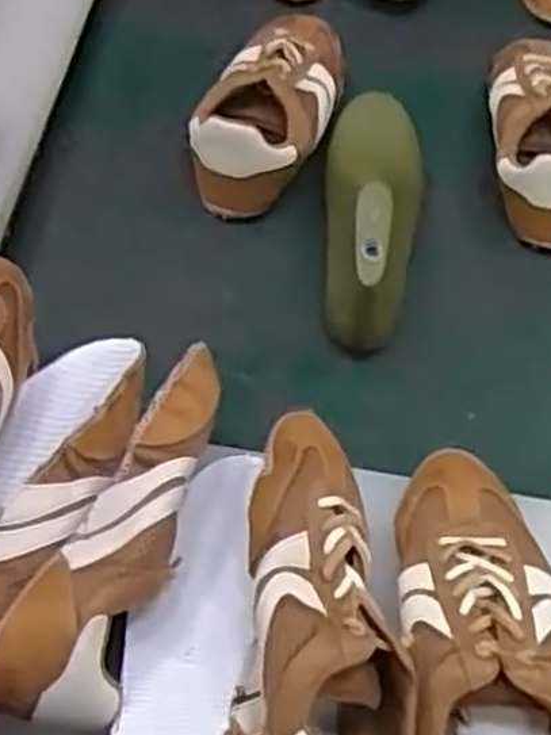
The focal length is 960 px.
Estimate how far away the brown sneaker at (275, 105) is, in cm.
85.3
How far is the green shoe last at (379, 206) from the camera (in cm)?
79.2
